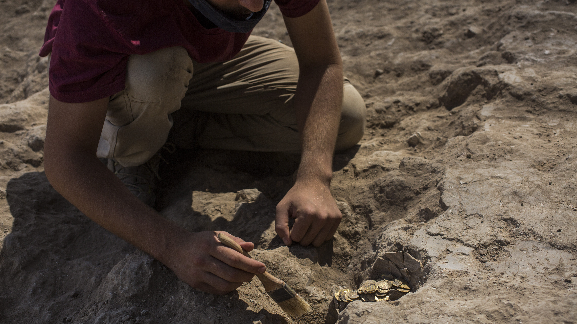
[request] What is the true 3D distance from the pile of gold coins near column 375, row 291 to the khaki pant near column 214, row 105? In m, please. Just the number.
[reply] 0.560
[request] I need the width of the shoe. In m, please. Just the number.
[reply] 0.112
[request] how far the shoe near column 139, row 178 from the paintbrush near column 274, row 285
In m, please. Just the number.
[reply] 0.427
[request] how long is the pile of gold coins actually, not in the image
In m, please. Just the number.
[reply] 0.109
